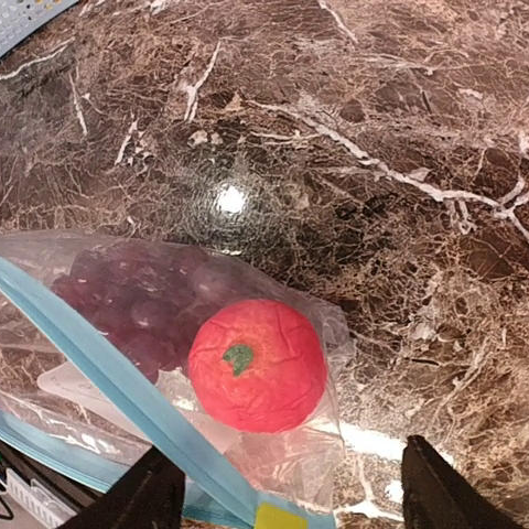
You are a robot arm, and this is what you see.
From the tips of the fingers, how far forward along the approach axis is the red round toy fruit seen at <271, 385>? Around 51 mm
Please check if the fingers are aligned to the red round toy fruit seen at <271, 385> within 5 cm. Yes
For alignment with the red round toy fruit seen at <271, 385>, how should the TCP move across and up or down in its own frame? Left 9 mm and down 21 mm
